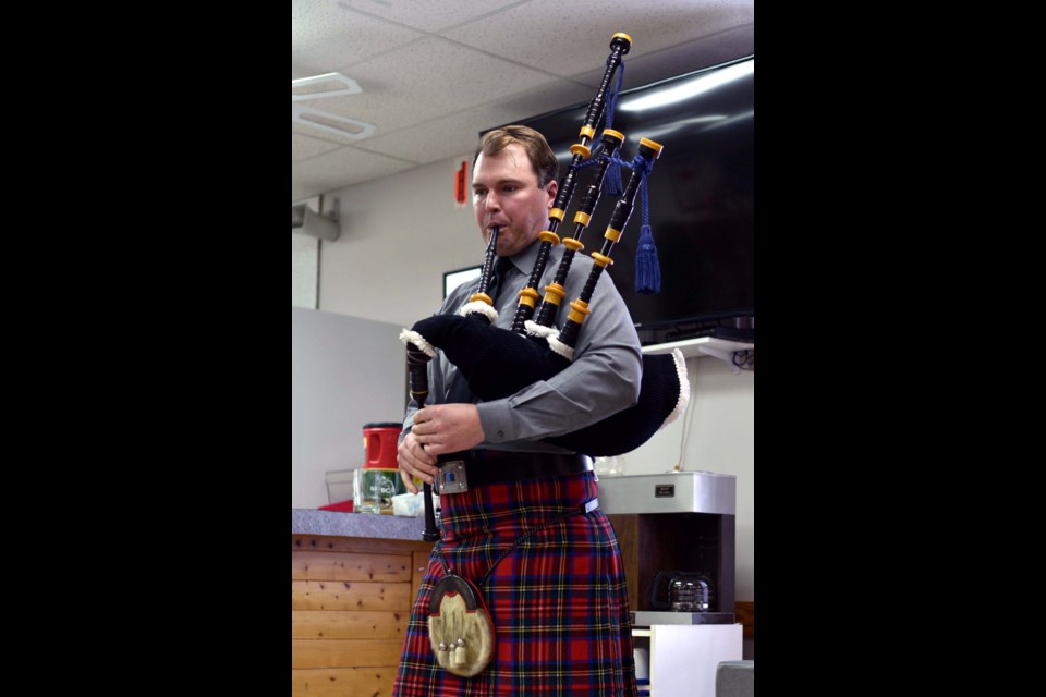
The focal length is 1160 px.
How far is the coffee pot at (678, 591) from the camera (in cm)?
371.7
